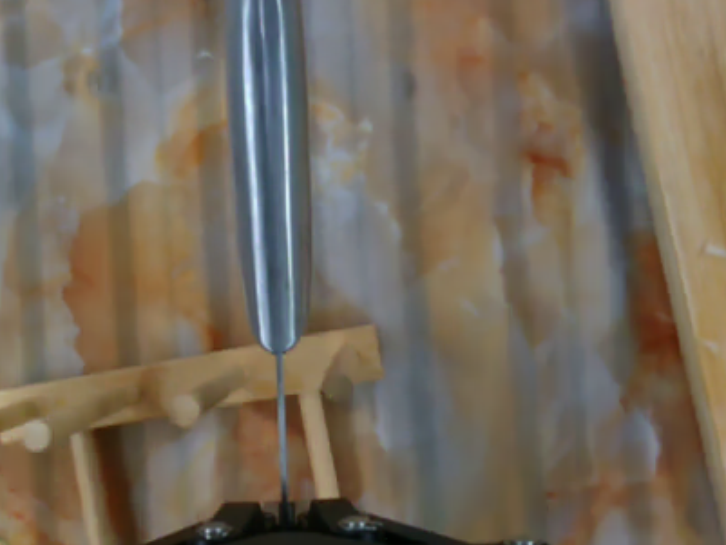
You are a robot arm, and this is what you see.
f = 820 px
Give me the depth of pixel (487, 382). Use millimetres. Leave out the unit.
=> 323
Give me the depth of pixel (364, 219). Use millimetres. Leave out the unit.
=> 325
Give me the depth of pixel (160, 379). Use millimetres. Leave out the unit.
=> 312
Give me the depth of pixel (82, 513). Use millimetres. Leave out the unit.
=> 325
